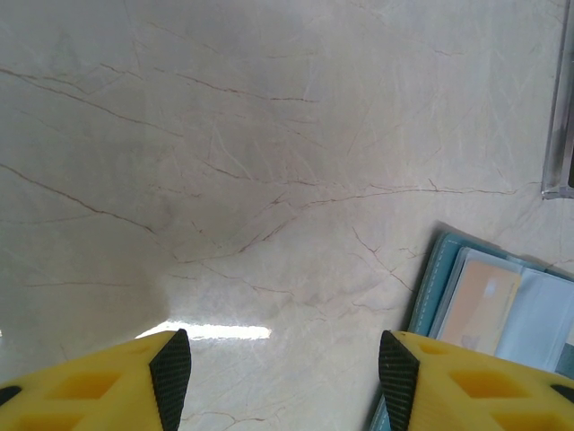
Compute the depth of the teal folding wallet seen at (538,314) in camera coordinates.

200 mm

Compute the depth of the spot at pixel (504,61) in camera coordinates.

152 mm

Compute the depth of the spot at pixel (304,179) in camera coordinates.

116 mm

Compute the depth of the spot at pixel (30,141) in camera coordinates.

79 mm

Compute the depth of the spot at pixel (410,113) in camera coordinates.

132 mm

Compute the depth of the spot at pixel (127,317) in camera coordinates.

98 mm

